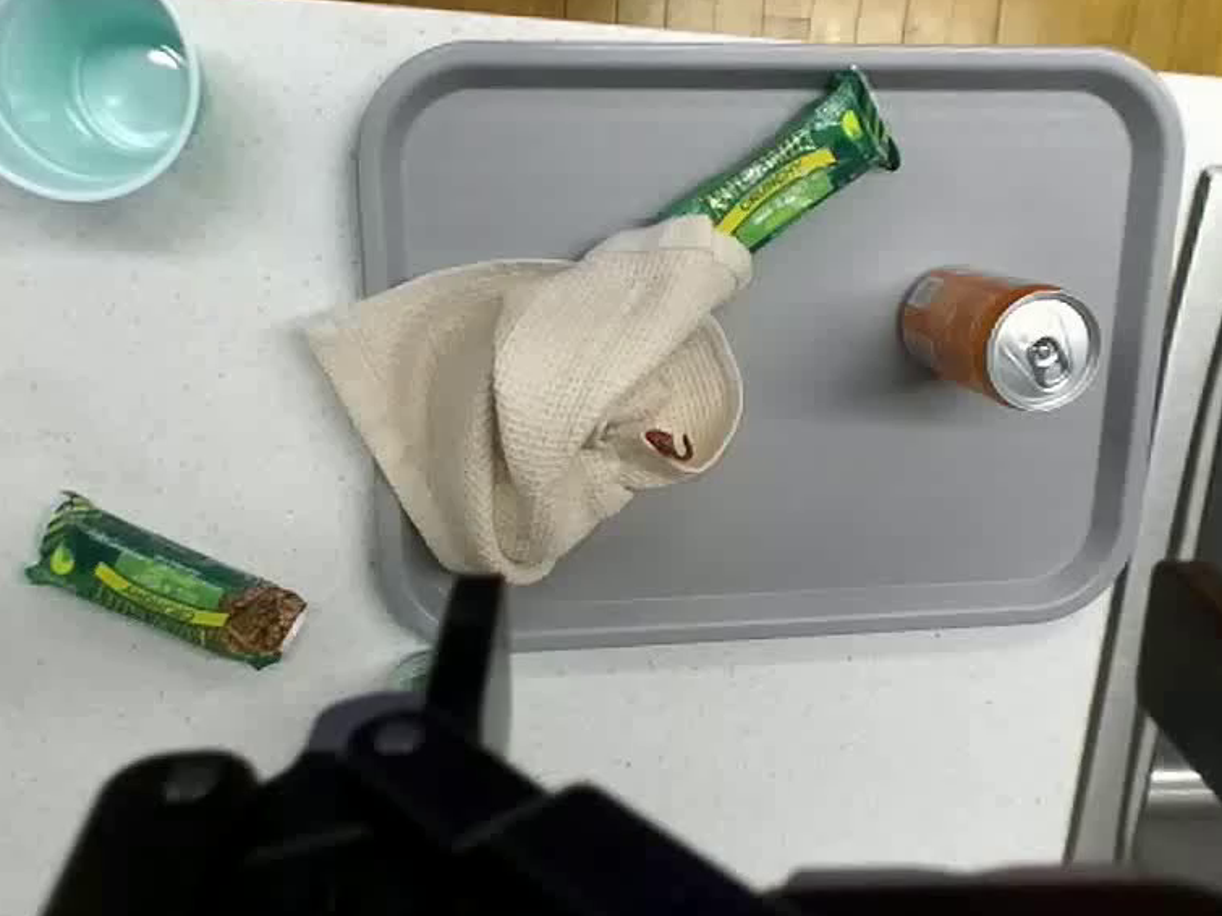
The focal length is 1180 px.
**After spinning the image a half circle, would the loose bar at (x=151, y=576) lie left or right of centre?
(A) left
(B) right**
(B) right

**If a pointer landed on the loose bar at (x=151, y=576) when it was meant for the green-wrapped bar at (x=789, y=180), which direction would correct it, right or left?
(A) left
(B) right**
(B) right

**If a horizontal line sweeps down the photo from its top edge, which would it touch first, the green-wrapped bar at (x=789, y=180) or the loose bar at (x=151, y=576)?
(A) the green-wrapped bar
(B) the loose bar**
(A) the green-wrapped bar

